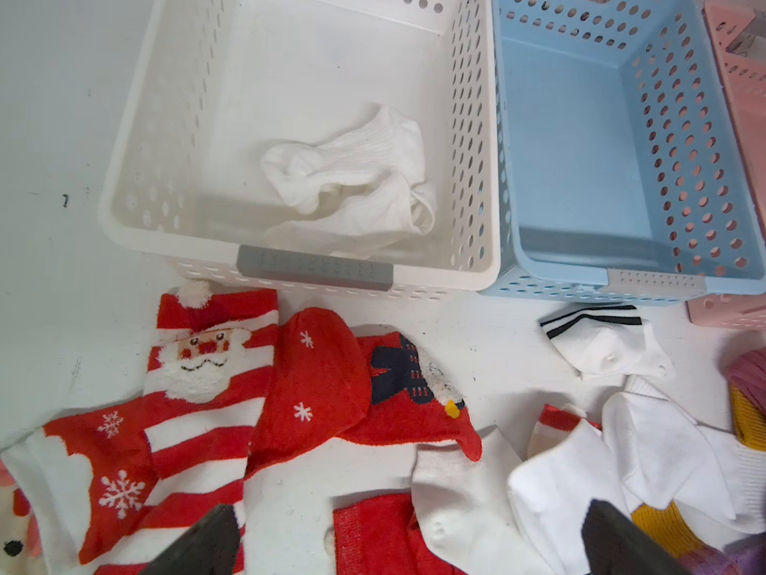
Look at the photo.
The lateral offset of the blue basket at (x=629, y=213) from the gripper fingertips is 21.4 centimeters to the right.
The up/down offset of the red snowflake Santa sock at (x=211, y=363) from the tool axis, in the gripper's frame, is 3.2 centimeters down.
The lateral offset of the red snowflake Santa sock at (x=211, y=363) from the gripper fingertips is 12.1 centimeters to the left.
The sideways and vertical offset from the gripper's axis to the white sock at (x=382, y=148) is 2.3 centimeters to the left and 7.1 centimeters up.
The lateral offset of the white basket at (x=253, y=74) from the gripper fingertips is 13.1 centimeters to the left.
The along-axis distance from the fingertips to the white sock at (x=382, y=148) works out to 23.6 centimeters.
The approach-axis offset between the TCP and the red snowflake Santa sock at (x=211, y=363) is 11.8 centimeters.
